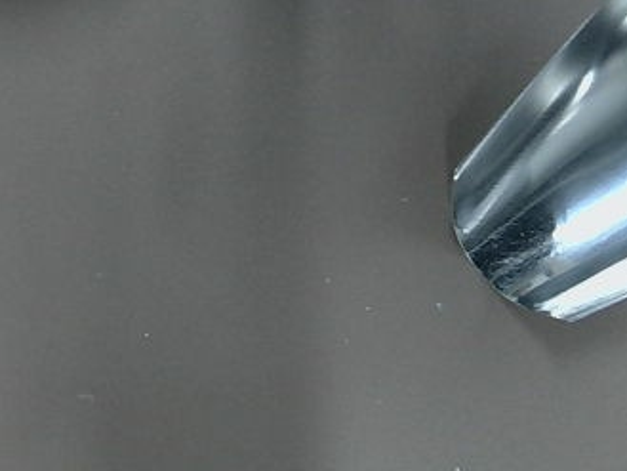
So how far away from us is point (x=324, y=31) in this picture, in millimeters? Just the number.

351

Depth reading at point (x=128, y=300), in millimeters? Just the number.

349

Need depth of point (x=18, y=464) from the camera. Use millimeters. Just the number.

348

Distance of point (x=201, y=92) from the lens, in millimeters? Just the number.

353

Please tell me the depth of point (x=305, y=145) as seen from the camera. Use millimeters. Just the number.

349

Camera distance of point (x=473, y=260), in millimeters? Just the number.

336

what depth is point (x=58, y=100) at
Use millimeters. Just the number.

356

